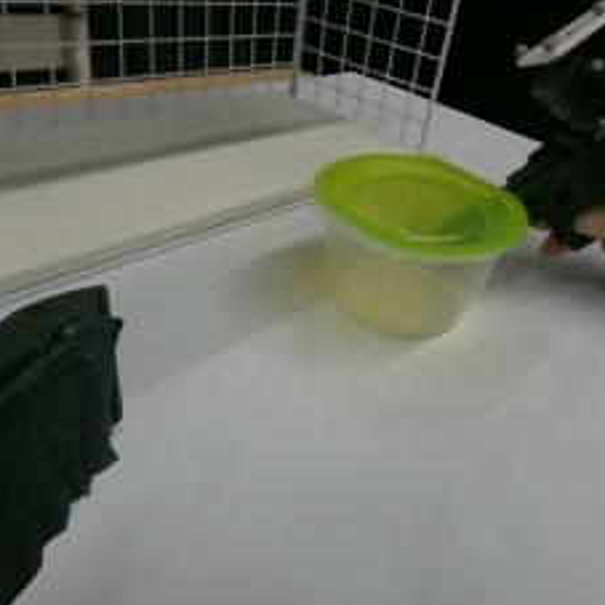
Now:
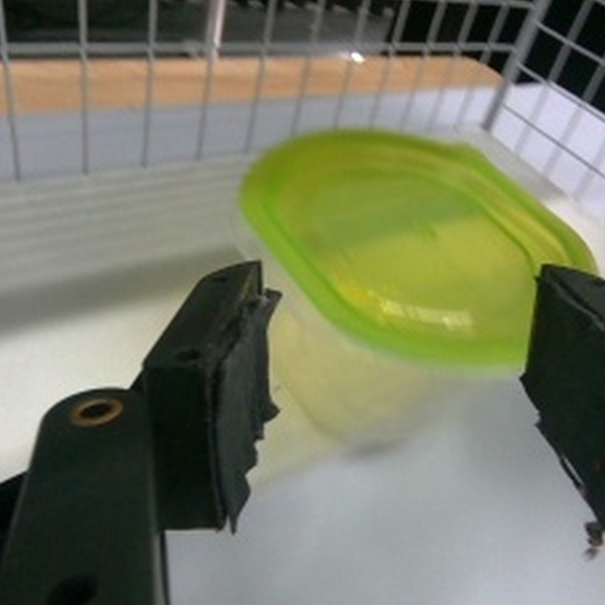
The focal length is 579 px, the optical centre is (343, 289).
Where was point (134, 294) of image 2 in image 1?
[68, 175]
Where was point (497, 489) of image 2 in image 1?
[301, 242]
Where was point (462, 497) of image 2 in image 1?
[280, 245]
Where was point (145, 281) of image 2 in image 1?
[73, 170]
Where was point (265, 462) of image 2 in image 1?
[159, 226]
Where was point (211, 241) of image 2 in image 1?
[110, 153]
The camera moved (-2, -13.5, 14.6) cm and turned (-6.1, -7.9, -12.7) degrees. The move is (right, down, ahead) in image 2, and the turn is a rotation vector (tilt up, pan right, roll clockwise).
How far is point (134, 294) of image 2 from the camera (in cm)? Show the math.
Same point in image 1: (68, 175)
Lens distortion: small
Without the rotation = (68, 175) rotated by (6.1, 7.9, 12.7) degrees = (190, 69)
Parallax in y = 69 - 294 = -225 px
Pixels from centre = 69 - 289 = -220 px
Depth = (focal length * move down - pixels from centre * move ahead) / parallax = (579 * (-13.5) - (-220) * 14.6) / (-225) = (-7816.5 - (-3212)) / (-225) = -4604.5 / (-225) = 20.5 cm
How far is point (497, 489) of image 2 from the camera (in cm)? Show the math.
Same point in image 1: (301, 242)
Lens distortion: small
Without the rotation = (301, 242) rotated by (6.1, 7.9, 12.7) degrees = (399, 180)
Parallax in y = 180 - 489 = -309 px
Pixels from centre = 180 - 289 = -109 px
Depth = (focal length * move down - pixels from centre * move ahead) / parallax = (579 * (-13.5) - (-109) * 14.6) / (-309) = (-7816.5 - (-1591.4)) / (-309) = -6225.1 / (-309) = 20.1 cm
